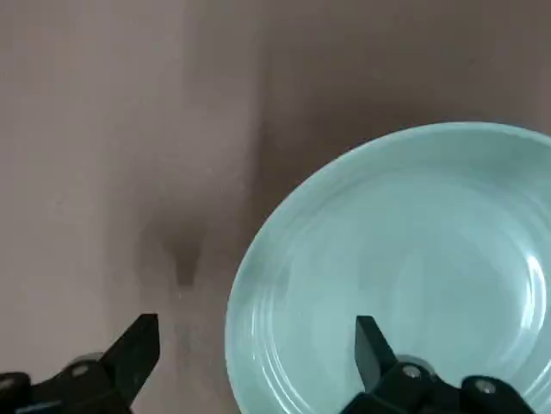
from the fingertips, is the green plate at (414, 276) under 20 cm away
(Y/N)
Y
